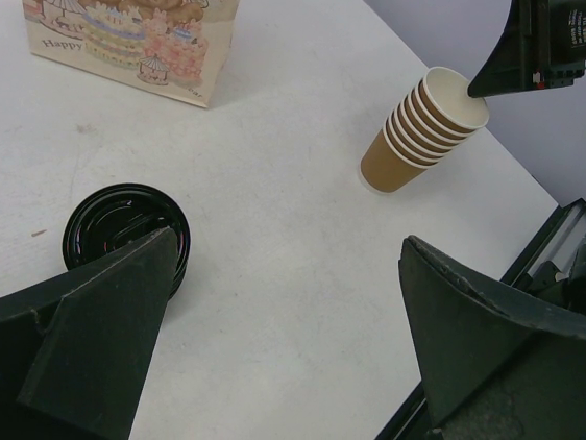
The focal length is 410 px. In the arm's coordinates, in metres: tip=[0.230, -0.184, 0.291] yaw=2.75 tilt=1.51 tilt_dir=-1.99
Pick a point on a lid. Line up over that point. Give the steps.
Lid: pixel (122, 213)
Going straight down, the gripper lands at: (177, 380)
Offset right in the picture ~ -0.074 m
Offset up in the picture ~ 0.098 m
Picture right, in the arm's axes = (cos(yaw), sin(yaw)) = (cos(2.75), sin(2.75)) = (-0.924, 0.382)
Picture up, in the arm's axes = (-sin(yaw), cos(yaw)) = (-0.382, -0.924)
Move = offset right * picture right + offset up * picture up = -0.074 * (-0.924, 0.382) + 0.098 * (-0.382, -0.924) = (0.031, -0.119) m
Goal = tip + move = (0.230, -0.184) + (0.031, -0.119) = (0.261, -0.303) m
Distance to move = sqrt(0.031**2 + (-0.119)**2) = 0.123 m
Already lined up (within 0.02 m)? 0.123 >= 0.02, so no
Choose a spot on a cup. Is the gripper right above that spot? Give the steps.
Cup: pixel (463, 114)
Going straight down, the gripper lands at: (177, 380)
Offset right in the picture ~ 0.242 m
Offset up in the picture ~ 0.269 m
Picture right, in the arm's axes = (cos(yaw), sin(yaw)) = (cos(2.75), sin(2.75)) = (-0.924, 0.382)
Picture up, in the arm's axes = (-sin(yaw), cos(yaw)) = (-0.382, -0.924)
Move = offset right * picture right + offset up * picture up = 0.242 * (-0.924, 0.382) + 0.269 * (-0.382, -0.924) = (-0.326, -0.156) m
Goal = tip + move = (0.230, -0.184) + (-0.326, -0.156) = (-0.096, -0.340) m
Distance to move = sqrt((-0.326)**2 + (-0.156)**2) = 0.361 m
Lined up (within 0.02 m)? 0.361 >= 0.02, so no
